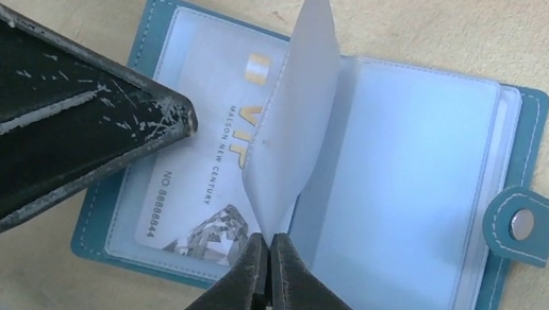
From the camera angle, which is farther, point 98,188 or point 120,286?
point 120,286

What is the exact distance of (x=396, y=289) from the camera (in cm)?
17.4

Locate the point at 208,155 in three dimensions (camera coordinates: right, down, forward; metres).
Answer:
(-0.024, 0.000, 0.170)

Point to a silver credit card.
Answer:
(214, 161)

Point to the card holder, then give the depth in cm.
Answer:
(531, 109), 17.2 cm

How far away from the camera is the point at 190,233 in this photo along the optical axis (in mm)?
166

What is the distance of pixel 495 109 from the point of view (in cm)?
17.3

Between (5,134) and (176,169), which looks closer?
(5,134)

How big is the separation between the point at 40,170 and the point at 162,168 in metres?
0.04

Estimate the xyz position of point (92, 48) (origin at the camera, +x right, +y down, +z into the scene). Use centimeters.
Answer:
(-8.7, -5.1, 22.5)

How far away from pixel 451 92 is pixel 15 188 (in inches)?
5.97

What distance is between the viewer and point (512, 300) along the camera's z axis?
0.549 feet

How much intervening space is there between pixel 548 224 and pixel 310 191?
8.4 cm

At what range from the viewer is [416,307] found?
17.2 centimetres

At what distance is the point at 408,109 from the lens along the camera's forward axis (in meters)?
0.18

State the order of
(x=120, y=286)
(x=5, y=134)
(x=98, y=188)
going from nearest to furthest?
(x=5, y=134), (x=98, y=188), (x=120, y=286)

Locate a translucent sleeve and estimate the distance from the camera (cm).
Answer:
(299, 92), 16.3 cm

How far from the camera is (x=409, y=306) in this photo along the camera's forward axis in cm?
17.2

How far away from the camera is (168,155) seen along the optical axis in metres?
0.17

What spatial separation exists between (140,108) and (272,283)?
0.08 m
